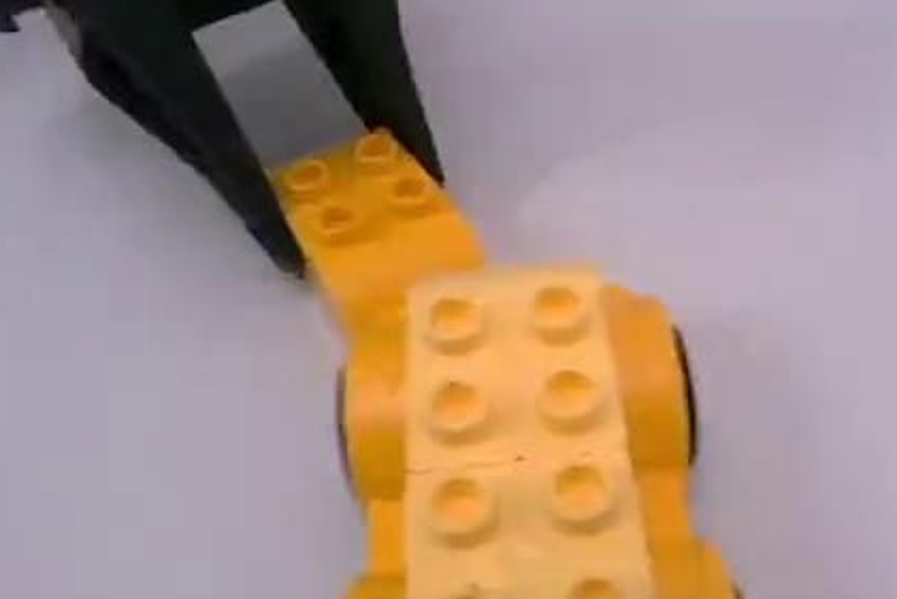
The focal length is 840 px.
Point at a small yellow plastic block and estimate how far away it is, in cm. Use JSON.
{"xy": [378, 227], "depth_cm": 17.6}
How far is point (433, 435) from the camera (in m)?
0.122
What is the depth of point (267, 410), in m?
0.176
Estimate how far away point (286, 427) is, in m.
0.174
